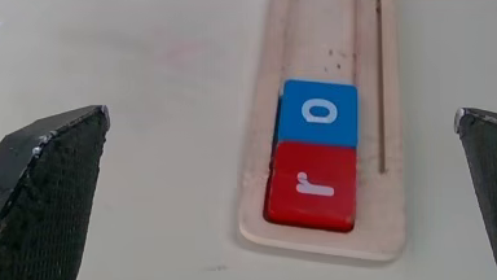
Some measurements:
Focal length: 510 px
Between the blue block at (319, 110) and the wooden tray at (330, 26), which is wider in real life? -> the wooden tray
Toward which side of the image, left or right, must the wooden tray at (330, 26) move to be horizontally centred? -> left
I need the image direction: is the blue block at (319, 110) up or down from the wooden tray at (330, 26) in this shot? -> down
